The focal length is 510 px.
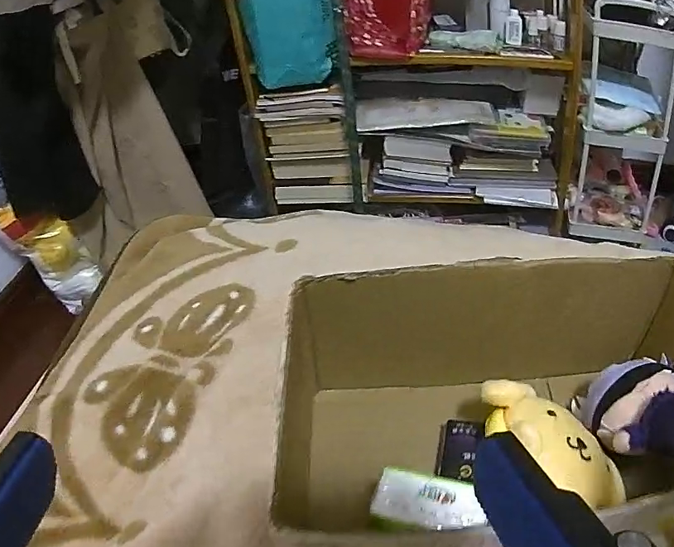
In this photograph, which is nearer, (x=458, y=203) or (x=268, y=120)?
(x=268, y=120)

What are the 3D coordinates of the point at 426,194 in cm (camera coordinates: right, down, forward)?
(19.9, -17.4, 111.8)

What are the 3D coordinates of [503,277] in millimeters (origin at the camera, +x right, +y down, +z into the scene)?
(94, 2, 278)

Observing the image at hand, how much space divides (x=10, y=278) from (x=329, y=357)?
1104mm

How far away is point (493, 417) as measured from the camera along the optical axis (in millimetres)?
263

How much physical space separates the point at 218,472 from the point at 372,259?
0.819 feet

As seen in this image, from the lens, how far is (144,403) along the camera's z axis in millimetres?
373

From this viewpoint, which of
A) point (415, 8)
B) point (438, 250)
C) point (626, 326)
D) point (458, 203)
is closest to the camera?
point (626, 326)

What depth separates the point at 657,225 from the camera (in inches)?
43.95

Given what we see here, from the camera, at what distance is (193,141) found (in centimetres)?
110.1

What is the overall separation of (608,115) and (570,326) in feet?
2.61

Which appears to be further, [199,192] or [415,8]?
[199,192]

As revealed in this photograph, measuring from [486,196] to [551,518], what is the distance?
42.63 inches

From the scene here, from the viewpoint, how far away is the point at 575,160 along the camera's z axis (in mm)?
1020

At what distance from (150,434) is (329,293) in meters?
0.18

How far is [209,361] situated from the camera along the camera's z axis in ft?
1.30

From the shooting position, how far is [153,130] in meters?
0.97

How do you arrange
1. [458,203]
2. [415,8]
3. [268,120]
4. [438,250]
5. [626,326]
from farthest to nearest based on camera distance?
[458,203]
[268,120]
[415,8]
[438,250]
[626,326]

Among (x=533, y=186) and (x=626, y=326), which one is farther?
(x=533, y=186)

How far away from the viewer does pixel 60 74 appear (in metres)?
0.81

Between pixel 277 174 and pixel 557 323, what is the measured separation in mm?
890

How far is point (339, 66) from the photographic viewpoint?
0.91m

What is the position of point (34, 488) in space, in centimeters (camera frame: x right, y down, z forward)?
(-5.9, 4.3, 8.2)
